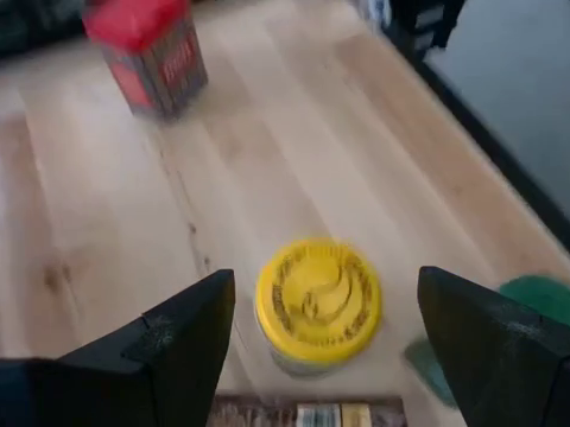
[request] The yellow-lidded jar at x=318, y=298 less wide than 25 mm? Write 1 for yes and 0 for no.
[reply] 0
